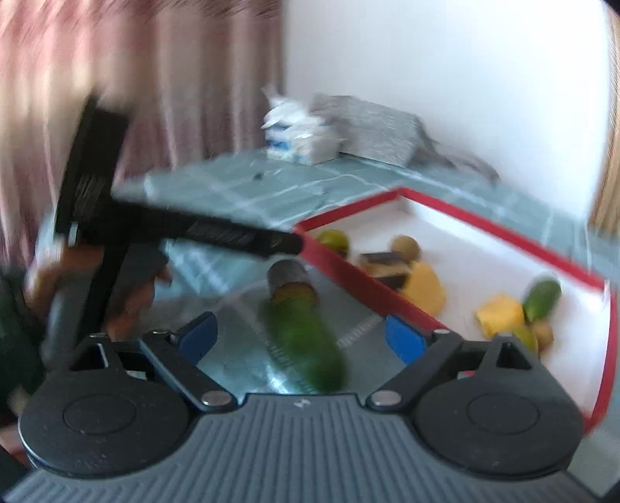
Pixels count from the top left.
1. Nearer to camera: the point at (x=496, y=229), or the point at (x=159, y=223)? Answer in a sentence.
Of the point at (x=496, y=229) and the point at (x=159, y=223), nearest the camera position is the point at (x=159, y=223).
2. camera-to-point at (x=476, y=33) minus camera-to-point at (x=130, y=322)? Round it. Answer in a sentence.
From the camera, the point at (x=476, y=33) is more distant than the point at (x=130, y=322) by 13 inches.
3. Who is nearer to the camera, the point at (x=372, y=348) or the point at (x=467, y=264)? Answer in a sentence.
Depth-wise, of the point at (x=372, y=348) and the point at (x=467, y=264), the nearer is the point at (x=372, y=348).
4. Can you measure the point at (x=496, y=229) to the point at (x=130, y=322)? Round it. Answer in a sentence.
distance from the point at (x=496, y=229) to the point at (x=130, y=322) is roughly 15 inches
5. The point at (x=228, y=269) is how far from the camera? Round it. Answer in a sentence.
From where the picture was taken, the point at (x=228, y=269) is about 11 inches away.
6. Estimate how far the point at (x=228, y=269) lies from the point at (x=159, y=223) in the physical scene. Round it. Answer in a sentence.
As the crow flies, the point at (x=159, y=223) to the point at (x=228, y=269) is 5 inches.
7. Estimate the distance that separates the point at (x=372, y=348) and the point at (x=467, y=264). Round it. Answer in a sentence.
distance from the point at (x=372, y=348) to the point at (x=467, y=264) is roughly 6 inches
